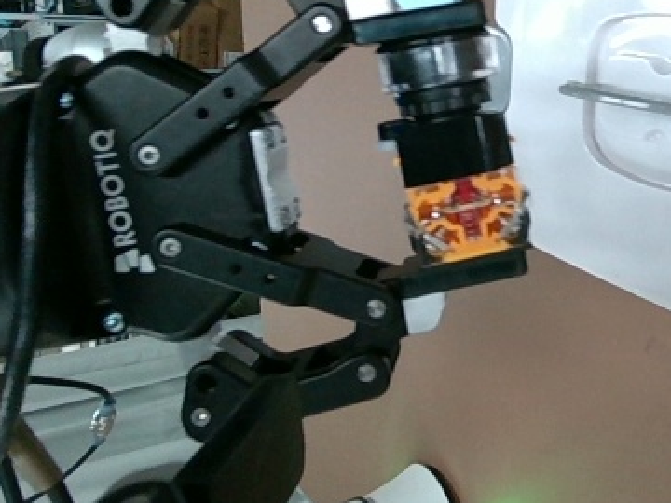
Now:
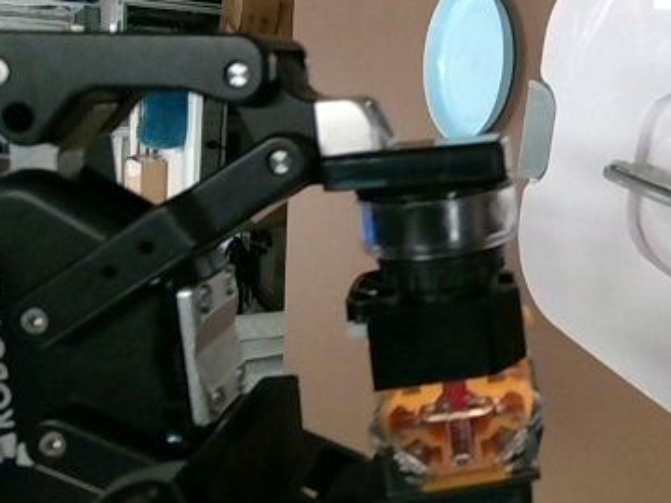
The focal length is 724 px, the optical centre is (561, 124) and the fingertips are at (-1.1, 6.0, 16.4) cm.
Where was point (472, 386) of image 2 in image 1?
[476, 182]
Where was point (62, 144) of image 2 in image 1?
[149, 32]
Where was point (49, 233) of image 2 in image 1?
[150, 93]
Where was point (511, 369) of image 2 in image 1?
[504, 169]
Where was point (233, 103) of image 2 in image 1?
out of view
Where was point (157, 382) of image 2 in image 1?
[241, 199]
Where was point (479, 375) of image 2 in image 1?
[481, 173]
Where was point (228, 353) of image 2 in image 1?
[287, 186]
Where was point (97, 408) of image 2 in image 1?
[198, 224]
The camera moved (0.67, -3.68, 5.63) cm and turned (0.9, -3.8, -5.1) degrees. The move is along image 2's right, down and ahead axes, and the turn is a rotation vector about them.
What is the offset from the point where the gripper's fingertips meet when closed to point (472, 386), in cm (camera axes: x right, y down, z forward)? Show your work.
In image 1: (476, 182)
Lens distortion: small
Without the rotation = (476, 182) rotated by (-0.9, 3.8, 5.1) degrees = (519, 187)
Disparity in y = 187 - 386 = -199 px
Pixels from centre = 187 - 124 = 63 px
Depth = (focal length * move down - pixels from centre * move ahead) / disparity = (724 * (-3.68) - 63 * 5.63) / (-199) = (-2664.32 - 354.69) / (-199) = -3019.01 / (-199) = 15.2 cm
Right of the camera = (x - centre x) * depth / focal length = (472 - 561) * 15.2 / 724 = -1.9 cm
Down from the camera = (y - centre y) * depth / focal length = (386 - 124) * 15.2 / 724 = 5.5 cm
Offset = (right, down, depth) - fingertips = (-1.9, 5.5, 15.2) - (-1.1, 6.0, 16.4) = (-0.8, -0.5, -1.2) cm
Between the fingers? yes
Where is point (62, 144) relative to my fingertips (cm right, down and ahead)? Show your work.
In image 1: (149, 32)
Lens distortion: small
Without the rotation = (149, 32) rotated by (-0.9, 3.8, 5.1) degrees = (220, 14)
Disparity in x = 220 - 62 = 158 px
Pixels from centre = 220 - 561 = -341 px
Depth = (focal length * move right - pixels from centre * move ahead) / disparity = (724 * 0.67 - (-341) * 5.63) / 158 = (485.08 - (-1919.83)) / 158 = 2404.91 / 158 = 15.2 cm
Right of the camera = (x - centre x) * depth / focal length = (62 - 561) * 15.2 / 724 = -10.5 cm
Down from the camera = (y - centre y) * depth / focal length = (144 - 124) * 15.2 / 724 = 0.4 cm
Offset = (right, down, depth) - fingertips = (-10.5, 0.4, 15.2) - (-1.1, 6.0, 16.4) = (-9.4, -5.6, -1.2) cm
Between the fingers? no
